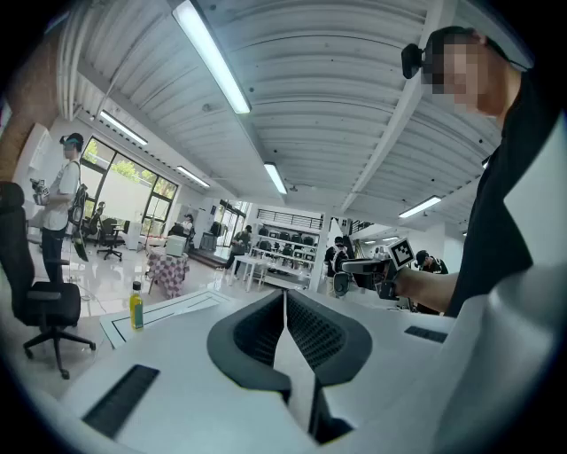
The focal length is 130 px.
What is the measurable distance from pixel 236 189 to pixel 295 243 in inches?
120.06

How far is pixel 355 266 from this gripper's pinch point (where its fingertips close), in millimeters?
282

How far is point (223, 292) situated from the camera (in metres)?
2.772

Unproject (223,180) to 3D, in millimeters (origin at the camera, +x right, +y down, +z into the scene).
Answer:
(-2097, -1556, 4236)

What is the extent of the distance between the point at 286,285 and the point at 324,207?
2939mm

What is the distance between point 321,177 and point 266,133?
164.8 centimetres

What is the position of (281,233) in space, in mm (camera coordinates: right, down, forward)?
(-123, 254, 4354)

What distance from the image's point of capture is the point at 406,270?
0.270 meters

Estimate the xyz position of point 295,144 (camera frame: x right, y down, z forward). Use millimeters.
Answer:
(183, -1444, 2153)

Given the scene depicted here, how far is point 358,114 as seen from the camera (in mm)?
1294

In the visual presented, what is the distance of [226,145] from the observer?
2436 mm

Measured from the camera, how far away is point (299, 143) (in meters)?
2.118

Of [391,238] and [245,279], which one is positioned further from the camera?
[391,238]

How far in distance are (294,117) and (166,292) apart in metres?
3.226

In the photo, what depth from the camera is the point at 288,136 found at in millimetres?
1989

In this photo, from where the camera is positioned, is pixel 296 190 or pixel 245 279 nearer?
pixel 296 190

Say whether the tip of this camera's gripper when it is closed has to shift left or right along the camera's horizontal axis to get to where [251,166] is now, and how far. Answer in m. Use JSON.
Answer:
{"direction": "left", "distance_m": 0.851}

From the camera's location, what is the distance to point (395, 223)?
4231 millimetres

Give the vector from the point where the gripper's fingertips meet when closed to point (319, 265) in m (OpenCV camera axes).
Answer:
(1.065, 1.191, 3.929)

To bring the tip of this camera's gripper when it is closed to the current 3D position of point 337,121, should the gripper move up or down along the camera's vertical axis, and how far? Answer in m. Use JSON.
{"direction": "up", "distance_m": 1.486}

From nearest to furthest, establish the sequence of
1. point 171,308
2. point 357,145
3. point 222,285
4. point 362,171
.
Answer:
point 171,308 < point 357,145 < point 362,171 < point 222,285

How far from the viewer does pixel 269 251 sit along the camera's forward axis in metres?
4.290

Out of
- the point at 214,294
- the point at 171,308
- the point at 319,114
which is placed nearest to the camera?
the point at 171,308

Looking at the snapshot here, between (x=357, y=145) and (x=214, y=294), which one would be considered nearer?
(x=214, y=294)

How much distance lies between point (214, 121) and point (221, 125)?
0.143 metres

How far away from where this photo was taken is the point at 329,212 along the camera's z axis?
4548 mm

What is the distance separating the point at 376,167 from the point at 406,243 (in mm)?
2194
